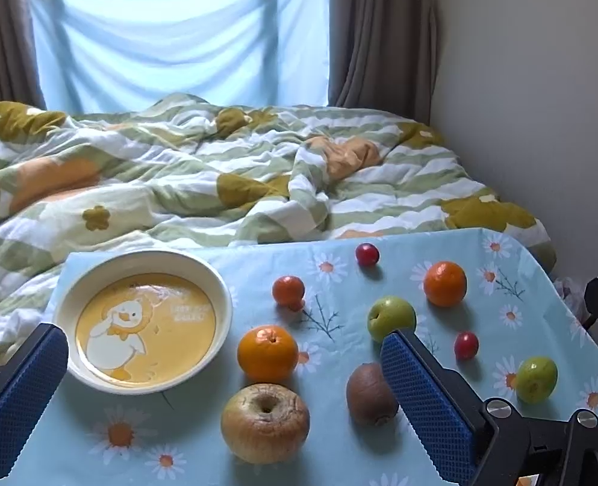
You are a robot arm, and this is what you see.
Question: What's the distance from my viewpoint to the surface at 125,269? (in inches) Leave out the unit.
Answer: 16.9

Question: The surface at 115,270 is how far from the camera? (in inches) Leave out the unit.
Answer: 16.6

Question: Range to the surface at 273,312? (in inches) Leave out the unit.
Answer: 16.8

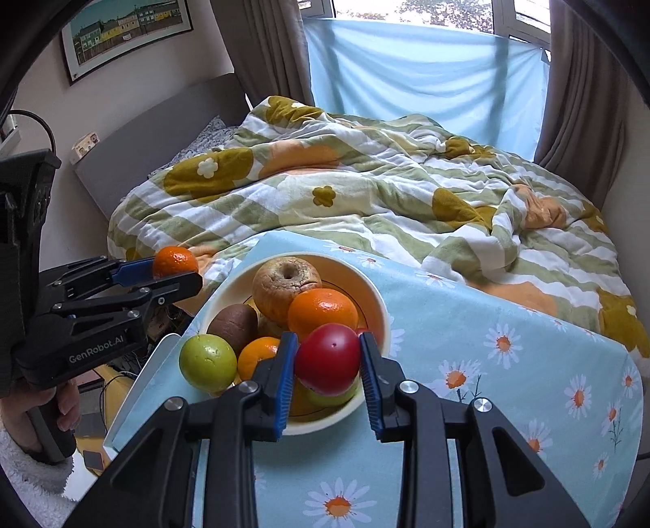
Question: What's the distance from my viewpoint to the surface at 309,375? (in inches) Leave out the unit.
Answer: 4.1

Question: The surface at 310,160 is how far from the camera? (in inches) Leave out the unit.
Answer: 29.8

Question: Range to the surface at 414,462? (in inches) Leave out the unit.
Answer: 1.8

